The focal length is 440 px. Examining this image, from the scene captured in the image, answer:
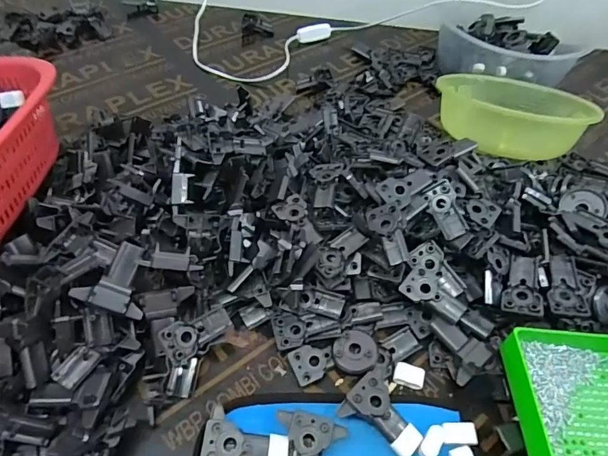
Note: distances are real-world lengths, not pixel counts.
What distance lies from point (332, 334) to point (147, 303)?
0.167 meters

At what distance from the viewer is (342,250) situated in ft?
1.401

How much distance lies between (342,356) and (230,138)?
24.3cm

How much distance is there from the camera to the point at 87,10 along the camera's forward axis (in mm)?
756

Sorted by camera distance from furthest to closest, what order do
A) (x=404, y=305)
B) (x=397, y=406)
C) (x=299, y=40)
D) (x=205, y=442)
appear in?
1. (x=299, y=40)
2. (x=404, y=305)
3. (x=397, y=406)
4. (x=205, y=442)

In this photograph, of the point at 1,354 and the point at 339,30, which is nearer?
the point at 1,354

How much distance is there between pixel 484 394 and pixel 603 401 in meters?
0.099

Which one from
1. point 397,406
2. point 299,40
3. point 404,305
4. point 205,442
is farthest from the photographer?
point 299,40

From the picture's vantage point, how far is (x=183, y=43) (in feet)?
2.365

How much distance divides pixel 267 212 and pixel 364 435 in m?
0.225

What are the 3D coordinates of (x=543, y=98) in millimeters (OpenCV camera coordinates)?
(317, -172, 584)

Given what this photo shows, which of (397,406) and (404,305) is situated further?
(404,305)

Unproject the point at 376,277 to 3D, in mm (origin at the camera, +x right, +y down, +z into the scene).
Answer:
(70, 48, 427)

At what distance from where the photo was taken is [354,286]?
1.426 ft

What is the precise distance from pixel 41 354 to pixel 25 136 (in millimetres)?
200

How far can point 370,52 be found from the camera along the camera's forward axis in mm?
716

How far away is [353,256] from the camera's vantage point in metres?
0.424

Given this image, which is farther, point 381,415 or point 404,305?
point 404,305

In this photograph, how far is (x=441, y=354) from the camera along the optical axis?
1.339 feet

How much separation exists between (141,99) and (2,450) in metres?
0.462

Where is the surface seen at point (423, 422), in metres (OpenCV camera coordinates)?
(0.099, 0.161, 0.364)

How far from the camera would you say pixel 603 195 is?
0.467 meters

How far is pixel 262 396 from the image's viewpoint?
15.07 inches
